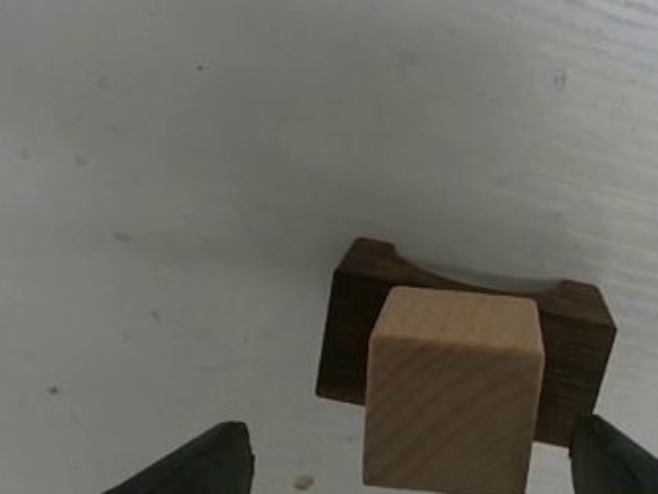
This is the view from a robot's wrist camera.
Q: Which of the dark brown notched block at (577, 326) or the cube at (454, 356) would come nearer the other if slid rightward in the camera's view?
(A) the dark brown notched block (B) the cube
A: (B) the cube
Q: To push the dark brown notched block at (577, 326) off the farther of the photo's left and right edges, which side of it do I poke, left or right?
(A) right (B) left
A: (A) right
Q: Is a small leftward camera yaw a good way to centre the cube at (454, 356)?
(A) no (B) yes
A: (A) no
